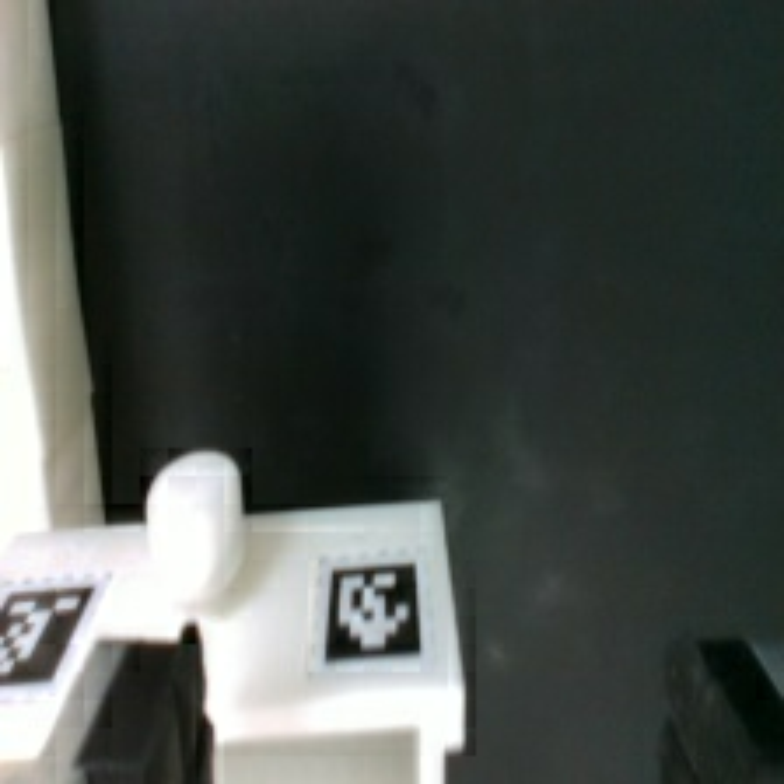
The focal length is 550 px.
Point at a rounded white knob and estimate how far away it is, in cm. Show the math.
Pixel: (197, 533)
Edge pixels: (148, 528), (243, 528)
Size in the image = 243 - 148 = 95 px
Physical size ≈ 2.0 cm
Distance = focal length · physical size / size in the image = 550 · 2.0 / 95 = 11.6 cm
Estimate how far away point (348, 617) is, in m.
0.12
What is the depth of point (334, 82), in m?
0.17
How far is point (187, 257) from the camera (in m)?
0.18
